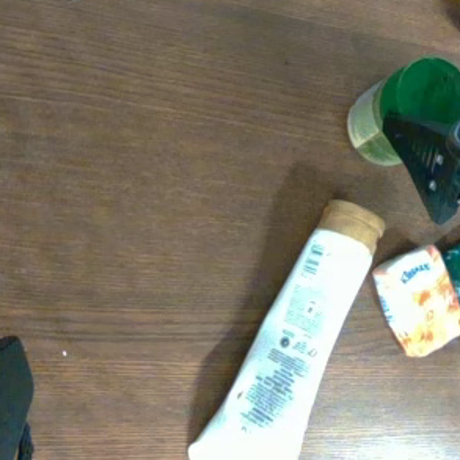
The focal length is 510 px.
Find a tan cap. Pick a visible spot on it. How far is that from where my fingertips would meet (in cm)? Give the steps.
Where the fingertips would meet: at (278, 365), depth ≈ 9.5 cm
Tan cap: at (347, 220), depth ≈ 37.2 cm
Ahead = object depth - fingertip depth = 37.2 - 9.5 = 27.7 cm
Right of the fingertips ≈ 4.8 cm
Down from the fingertips ≈ -0.8 cm
Total distance = √(ahead² + right² + down²) = √(27.7² + 4.8² + (-0.8)²) = 28.1 cm
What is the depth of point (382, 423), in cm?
40.1
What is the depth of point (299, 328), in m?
0.356
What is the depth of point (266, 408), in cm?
33.9
